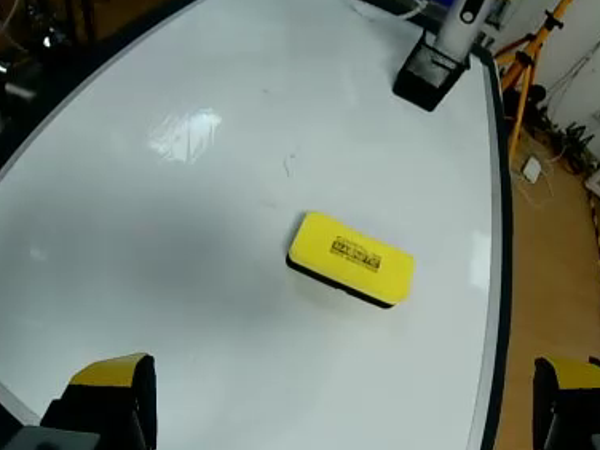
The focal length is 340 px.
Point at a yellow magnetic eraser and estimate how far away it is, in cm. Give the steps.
Location: (331, 252)
Opposite edges: (296, 235), (410, 289)
Apparent size = sqrt((410 - 296)**2 + (289 - 235)**2) = 126 px
Physical size ~ 11.1 cm
Distance from the camera = focal length * physical size / apparent size = 340 * 11.1 / 126 = 30.0 cm
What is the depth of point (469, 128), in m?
0.500
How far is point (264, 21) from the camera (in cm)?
49.4
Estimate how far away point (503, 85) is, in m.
1.696
